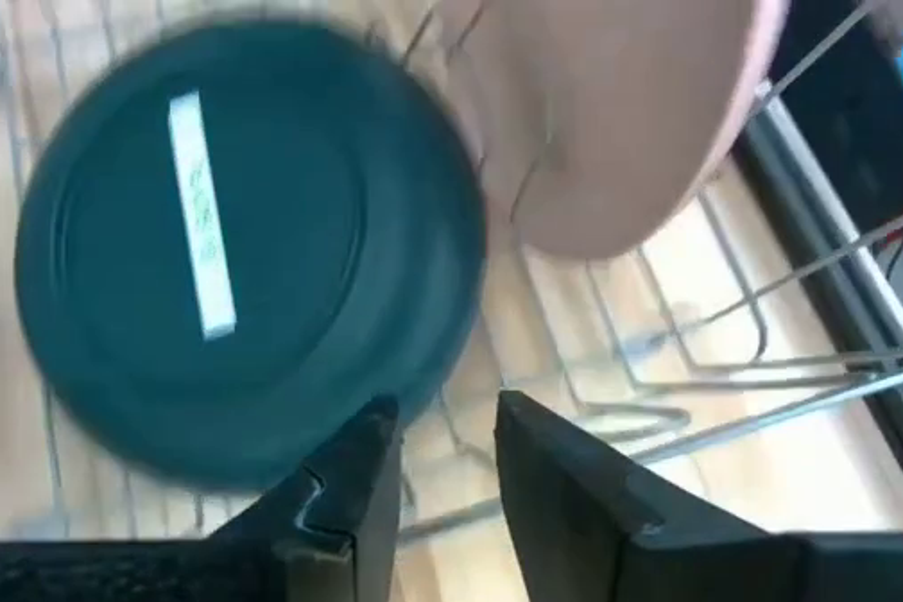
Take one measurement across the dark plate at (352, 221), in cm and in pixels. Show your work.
True size: about 17.1 cm
Opposite edges: (32, 347), (463, 149)
Size in the image = sqrt((463 - 32)^2 + (347 - 149)^2) = 474 px
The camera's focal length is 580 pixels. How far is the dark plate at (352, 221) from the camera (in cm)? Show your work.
Distance = focal length * true size / size in the image = 580 * 17.1 / 474 = 20.9 cm
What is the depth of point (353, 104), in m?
0.205
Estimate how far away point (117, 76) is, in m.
0.221
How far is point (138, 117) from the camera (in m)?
0.213
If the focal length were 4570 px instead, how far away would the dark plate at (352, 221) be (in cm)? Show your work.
Distance = focal length * true size / size in the image = 4570 * 17.1 / 474 = 164.9 cm
